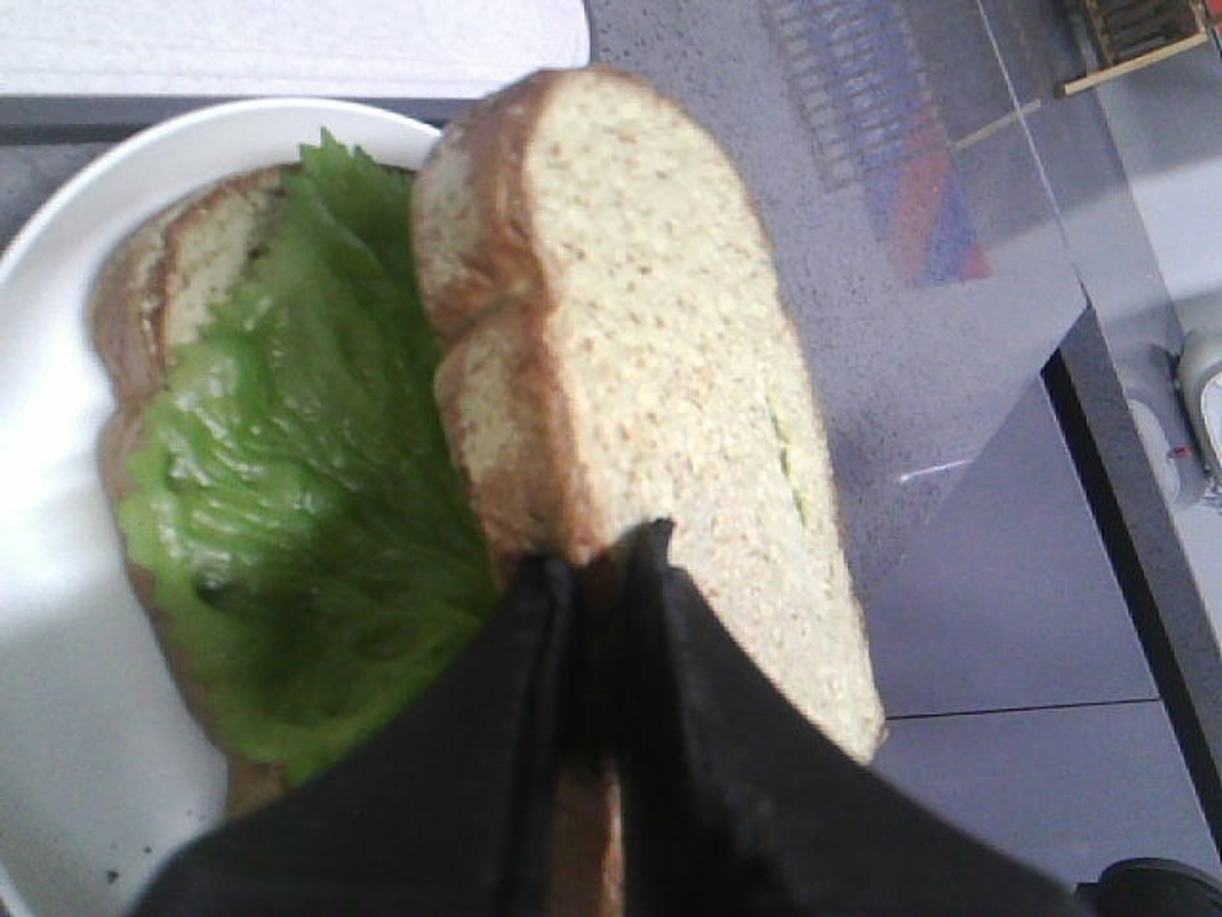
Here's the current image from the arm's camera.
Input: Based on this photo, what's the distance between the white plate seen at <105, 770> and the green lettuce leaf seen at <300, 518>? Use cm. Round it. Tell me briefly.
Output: approx 5 cm
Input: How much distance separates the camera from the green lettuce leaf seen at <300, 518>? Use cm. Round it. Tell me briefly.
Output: Looks like 15 cm.
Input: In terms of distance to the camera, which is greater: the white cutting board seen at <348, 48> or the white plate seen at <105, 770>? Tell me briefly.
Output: The white cutting board, I'd say.
